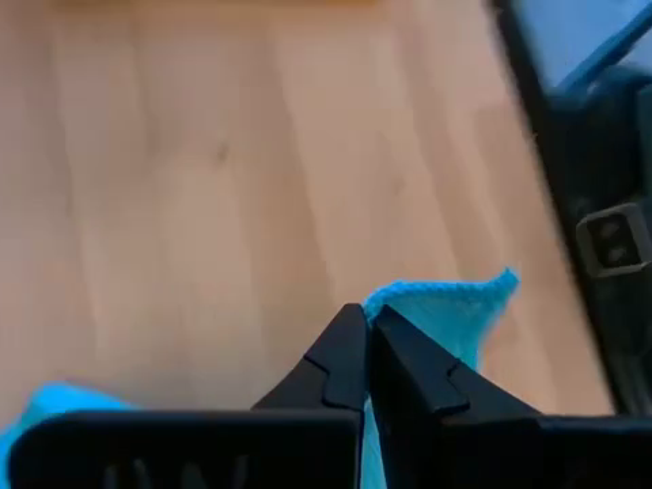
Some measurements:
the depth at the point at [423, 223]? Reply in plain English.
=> From the lens, the point at [423, 223] is about 30.5 centimetres away.
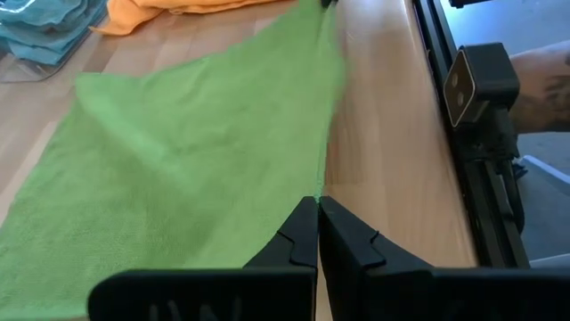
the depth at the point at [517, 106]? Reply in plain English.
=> From the lens, the point at [517, 106] is about 19.3 centimetres away.
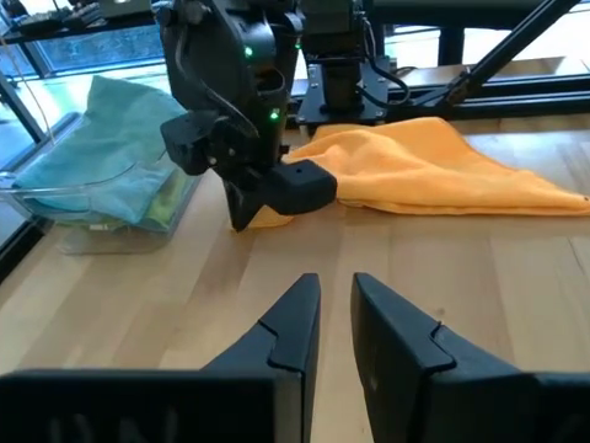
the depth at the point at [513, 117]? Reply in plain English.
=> From the lens, the point at [513, 117] is about 52.1 centimetres away.
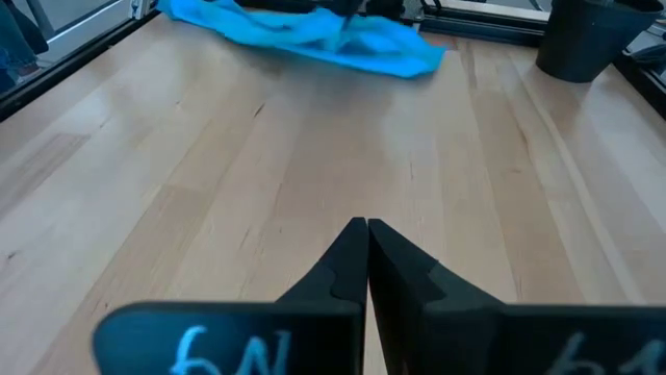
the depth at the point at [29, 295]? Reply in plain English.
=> From the lens, the point at [29, 295] is about 20.9 centimetres away.
